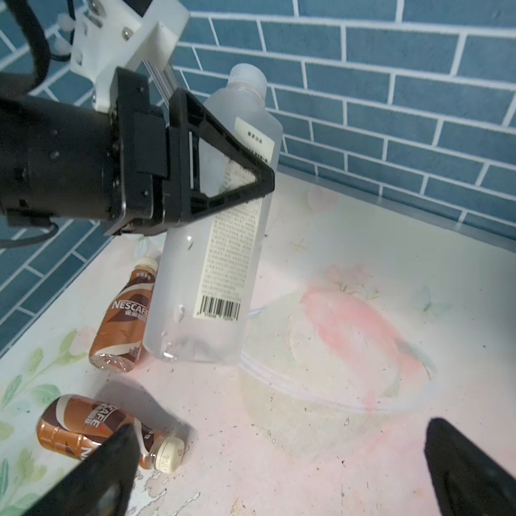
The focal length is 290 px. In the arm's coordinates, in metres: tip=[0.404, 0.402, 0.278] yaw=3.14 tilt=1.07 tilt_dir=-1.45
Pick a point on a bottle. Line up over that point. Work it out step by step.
Bottle: at (198, 317)
Going straight down, the gripper lands at: (329, 463)
Error right in the picture: about -0.063 m
Error up in the picture: about 0.068 m
Picture right, in the arm's axes = (cos(yaw), sin(yaw)) = (cos(3.14), sin(3.14)) = (-1.000, 0.002)
Picture up, in the arm's axes = (-sin(yaw), cos(yaw)) = (-0.002, -1.000)
Move = error right * picture right + error up * picture up = -0.063 * (-1.000, 0.002) + 0.068 * (-0.002, -1.000) = (0.063, -0.068) m
Target = tip + move = (0.404, 0.402) + (0.063, -0.068) = (0.467, 0.334) m
Length of the move = sqrt(0.063^2 + (-0.068)^2) = 0.093 m
Already lined up (within 0.02 m)? 0.093 >= 0.02, so no
